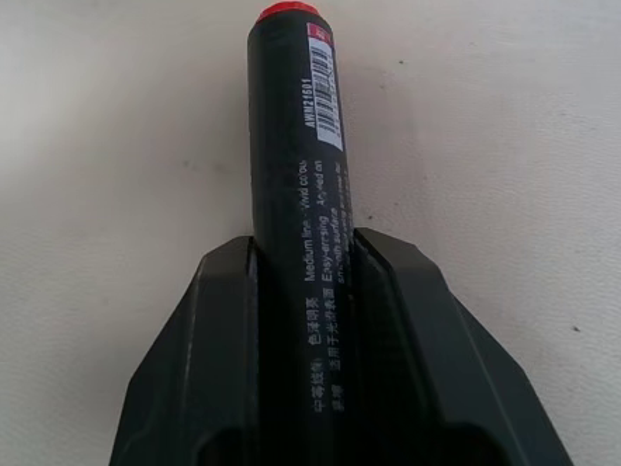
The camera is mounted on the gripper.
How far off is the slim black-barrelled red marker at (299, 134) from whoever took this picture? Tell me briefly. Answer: Roughly 3.7 inches from the viewpoint.
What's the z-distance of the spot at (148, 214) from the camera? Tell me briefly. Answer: The spot at (148, 214) sits about 4.3 inches away.
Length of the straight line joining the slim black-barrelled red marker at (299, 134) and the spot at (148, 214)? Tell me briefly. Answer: ~1.4 inches
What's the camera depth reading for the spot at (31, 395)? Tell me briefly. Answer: Maybe 3.7 inches.
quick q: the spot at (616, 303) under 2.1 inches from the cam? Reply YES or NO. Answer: NO
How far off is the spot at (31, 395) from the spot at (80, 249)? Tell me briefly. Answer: Approximately 1.1 inches.
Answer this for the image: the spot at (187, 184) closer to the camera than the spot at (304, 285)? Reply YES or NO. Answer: NO
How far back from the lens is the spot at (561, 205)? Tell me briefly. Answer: It's roughly 4.4 inches from the lens.
